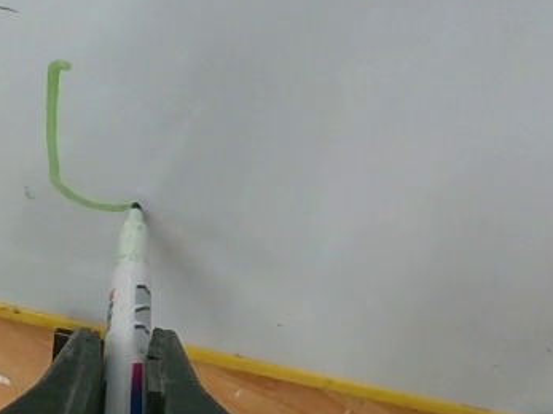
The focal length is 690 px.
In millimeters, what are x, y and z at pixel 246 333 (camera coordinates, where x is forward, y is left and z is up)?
(219, 10, -41)

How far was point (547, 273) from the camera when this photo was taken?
0.199m

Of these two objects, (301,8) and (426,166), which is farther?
(426,166)

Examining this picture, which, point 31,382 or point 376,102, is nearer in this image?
point 376,102

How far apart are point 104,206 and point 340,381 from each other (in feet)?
0.318

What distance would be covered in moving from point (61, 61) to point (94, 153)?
27 mm

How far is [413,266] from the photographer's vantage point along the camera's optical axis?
0.201 metres

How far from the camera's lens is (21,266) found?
210 mm

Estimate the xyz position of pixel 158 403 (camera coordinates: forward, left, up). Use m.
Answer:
(0.098, 0.017, -0.029)

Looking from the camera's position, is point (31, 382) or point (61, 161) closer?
point (61, 161)

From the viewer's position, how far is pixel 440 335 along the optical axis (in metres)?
0.214

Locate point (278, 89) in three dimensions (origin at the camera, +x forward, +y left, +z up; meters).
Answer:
(0.175, 0.000, 0.029)

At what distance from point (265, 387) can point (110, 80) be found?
131 millimetres

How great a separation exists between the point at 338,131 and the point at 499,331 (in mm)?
81

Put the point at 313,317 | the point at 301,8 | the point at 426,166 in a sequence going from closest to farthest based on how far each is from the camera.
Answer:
the point at 301,8, the point at 426,166, the point at 313,317

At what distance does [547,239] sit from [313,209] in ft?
0.200

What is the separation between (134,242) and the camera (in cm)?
17.9

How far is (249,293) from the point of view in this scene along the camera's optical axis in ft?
0.689

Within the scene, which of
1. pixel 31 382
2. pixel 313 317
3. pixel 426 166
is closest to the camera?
pixel 426 166

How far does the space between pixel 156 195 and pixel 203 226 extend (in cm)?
1.6

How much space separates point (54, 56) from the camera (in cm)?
17.2

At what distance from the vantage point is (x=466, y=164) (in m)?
0.183

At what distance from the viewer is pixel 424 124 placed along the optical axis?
178mm
